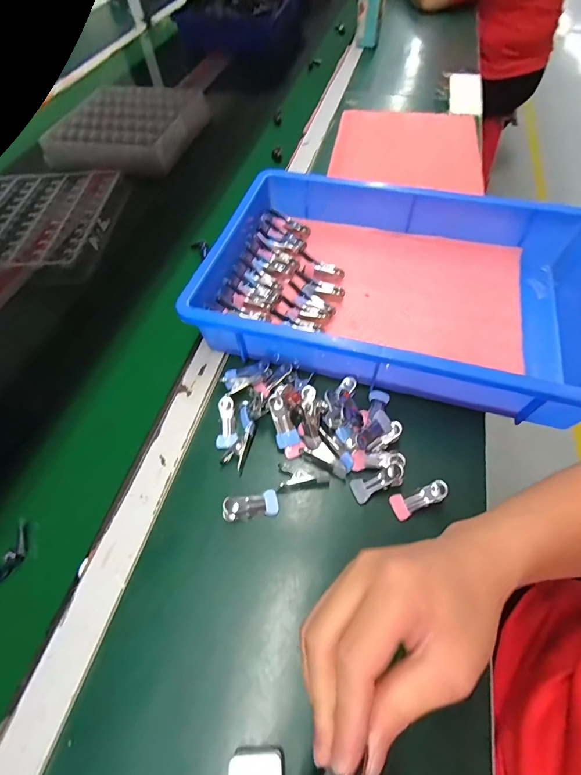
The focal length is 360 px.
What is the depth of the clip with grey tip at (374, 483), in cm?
34.1
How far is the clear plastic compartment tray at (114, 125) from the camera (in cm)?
70.9
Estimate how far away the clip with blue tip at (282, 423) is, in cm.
35.8
